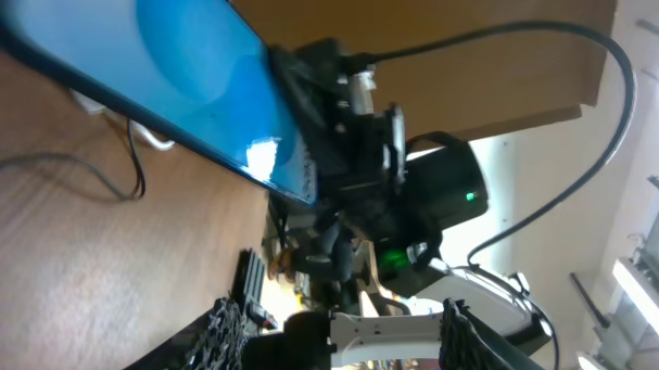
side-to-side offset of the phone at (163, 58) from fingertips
0.063 m left
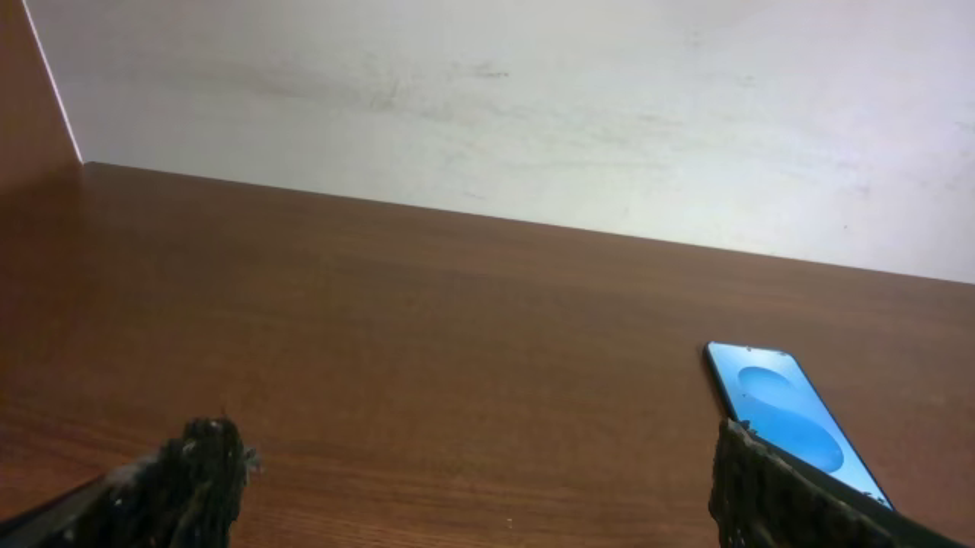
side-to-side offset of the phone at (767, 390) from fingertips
0.212 m right
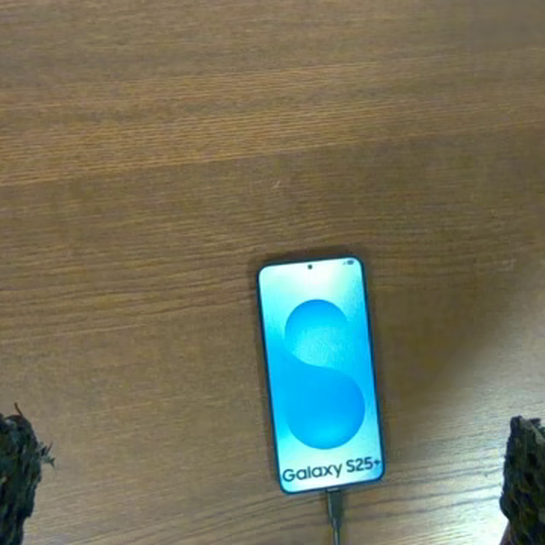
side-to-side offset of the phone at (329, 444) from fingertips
0.033 m right
